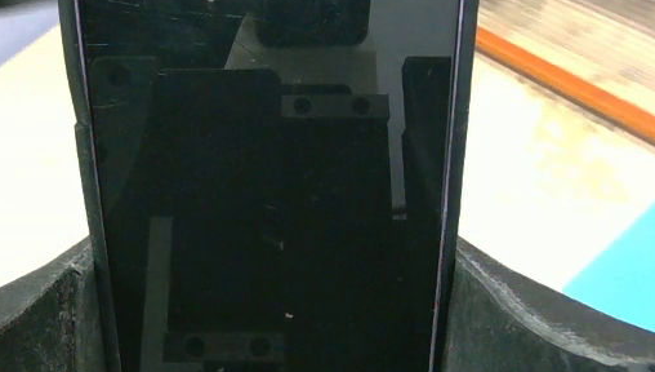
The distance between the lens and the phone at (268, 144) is 100 mm.
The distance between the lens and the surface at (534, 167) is 505 mm.
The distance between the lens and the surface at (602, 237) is 467 mm.
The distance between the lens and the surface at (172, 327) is 111 mm.
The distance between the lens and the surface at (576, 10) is 594 mm.
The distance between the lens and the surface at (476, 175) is 506 mm.
